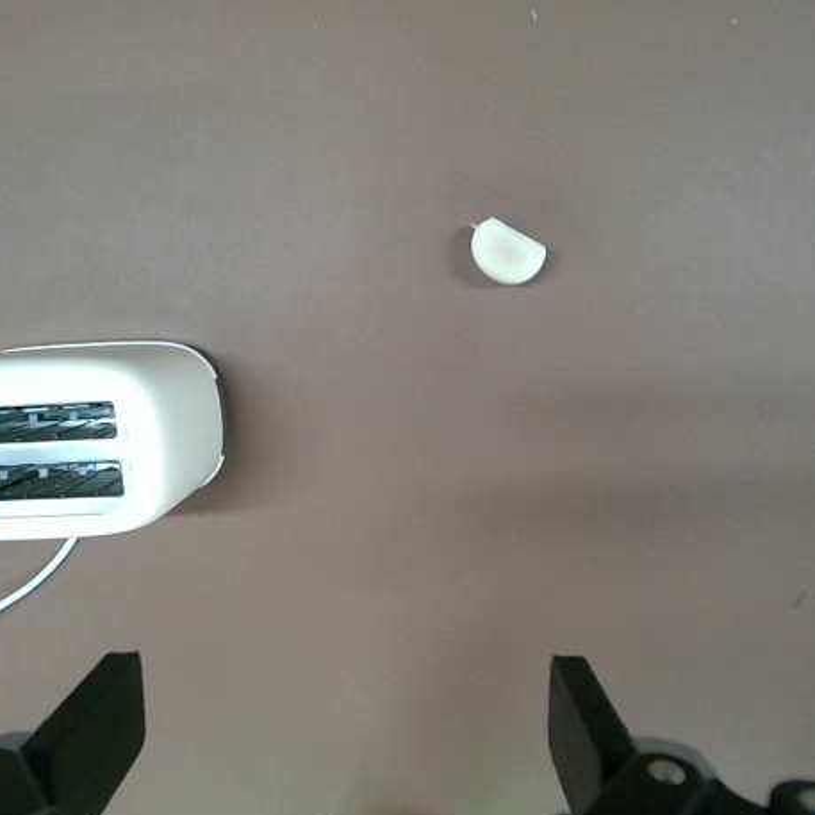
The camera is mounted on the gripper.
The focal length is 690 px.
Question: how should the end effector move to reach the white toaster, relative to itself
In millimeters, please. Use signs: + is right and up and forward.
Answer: [-234, 29, 332]

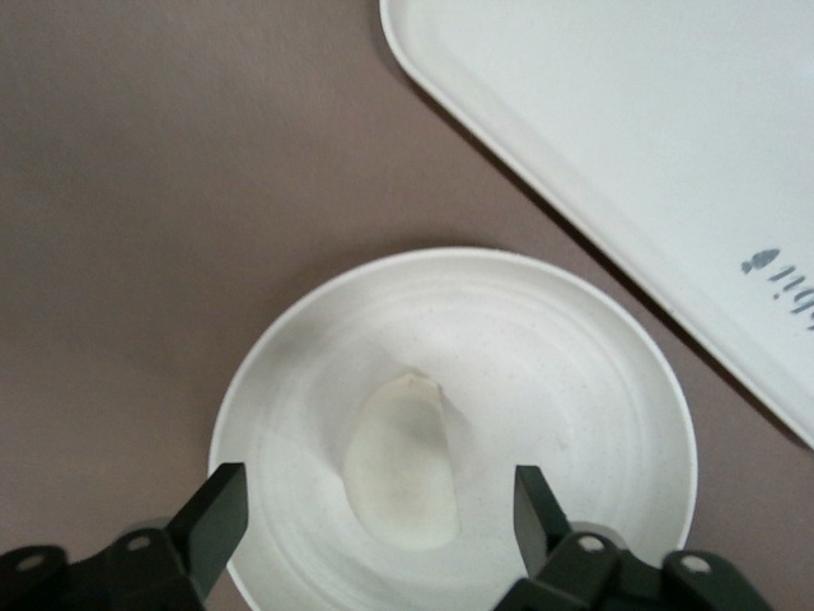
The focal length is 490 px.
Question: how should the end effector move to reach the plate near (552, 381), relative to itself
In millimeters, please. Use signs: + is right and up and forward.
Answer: [71, 28, 51]

